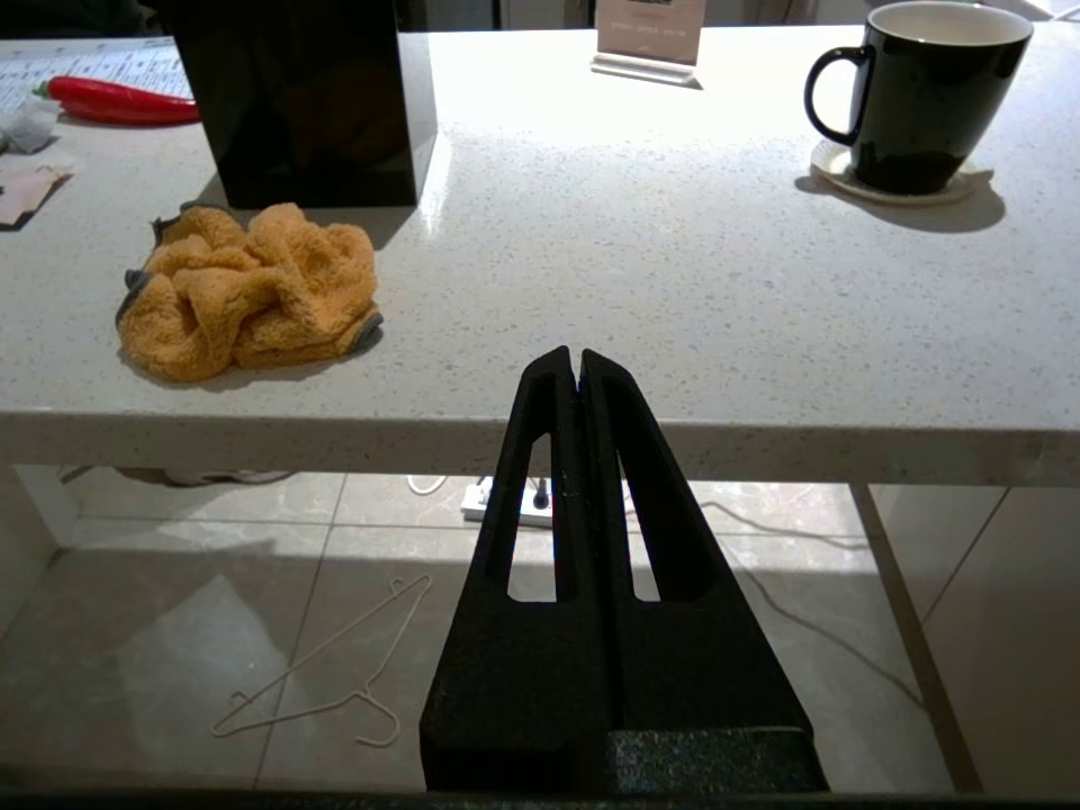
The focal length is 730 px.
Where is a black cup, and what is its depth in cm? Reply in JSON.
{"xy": [939, 54], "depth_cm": 42.2}
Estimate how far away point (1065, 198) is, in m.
0.479
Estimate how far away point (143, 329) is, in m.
0.367
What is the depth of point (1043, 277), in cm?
41.3
